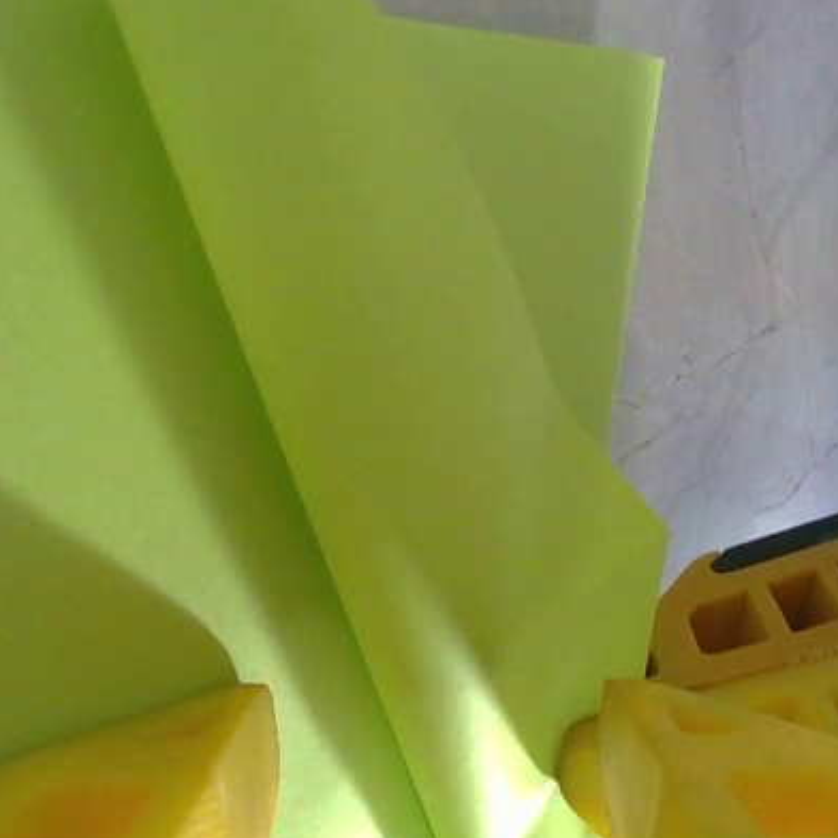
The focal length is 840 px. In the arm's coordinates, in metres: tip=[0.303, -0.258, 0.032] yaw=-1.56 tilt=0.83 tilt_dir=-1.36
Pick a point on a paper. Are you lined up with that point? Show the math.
Paper: pixel (86, 501)
Going straight down, the gripper lands at: (367, 685)
Offset right in the picture ≈ -0.029 m
Offset up in the picture ≈ 0.032 m
Picture right, in the arm's axes = (cos(yaw), sin(yaw)) = (cos(-1.56), sin(-1.56)) = (0.011, -1.000)
Picture up, in the arm's axes = (-sin(yaw), cos(yaw)) = (1.000, 0.011)
Move = offset right · picture right + offset up · picture up = -0.029 · (0.011, -1.000) + 0.032 · (1.000, 0.011) = (0.032, 0.029) m
Goal = tip + move = (0.303, -0.258) + (0.032, 0.029) = (0.335, -0.229) m
Distance to move = √(0.032² + 0.029²) = 0.043 m
Lined up (within 0.02 m)? 0.043 ≥ 0.02, so no
